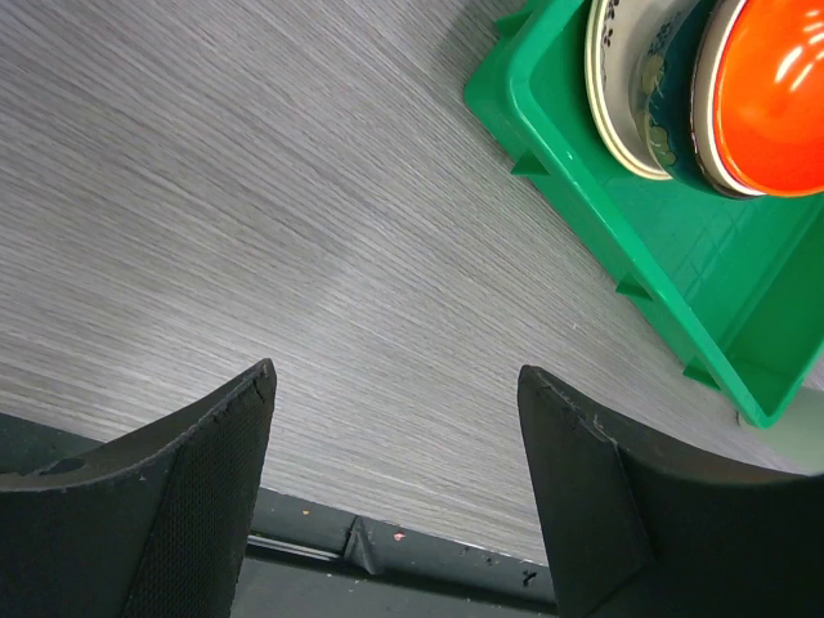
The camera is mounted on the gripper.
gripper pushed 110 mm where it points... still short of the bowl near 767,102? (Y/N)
Y

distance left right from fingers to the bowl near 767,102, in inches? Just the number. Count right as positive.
7

